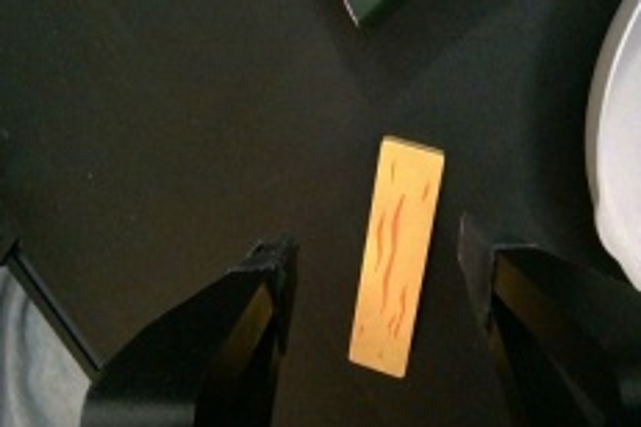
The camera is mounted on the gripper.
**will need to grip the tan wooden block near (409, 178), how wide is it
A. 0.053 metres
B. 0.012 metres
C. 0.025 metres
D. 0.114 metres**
C

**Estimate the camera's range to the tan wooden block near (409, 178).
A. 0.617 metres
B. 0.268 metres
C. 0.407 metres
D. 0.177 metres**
D

